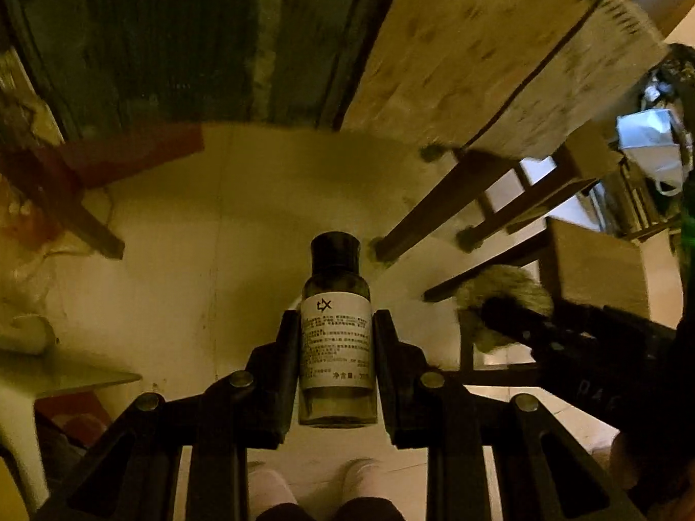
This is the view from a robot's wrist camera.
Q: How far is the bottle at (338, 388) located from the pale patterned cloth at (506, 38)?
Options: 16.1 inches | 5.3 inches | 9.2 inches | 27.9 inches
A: 9.2 inches
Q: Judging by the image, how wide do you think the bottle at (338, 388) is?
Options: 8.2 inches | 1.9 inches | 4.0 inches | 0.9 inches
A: 0.9 inches
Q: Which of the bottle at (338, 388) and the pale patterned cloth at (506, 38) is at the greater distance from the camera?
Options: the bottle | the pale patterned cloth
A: the pale patterned cloth
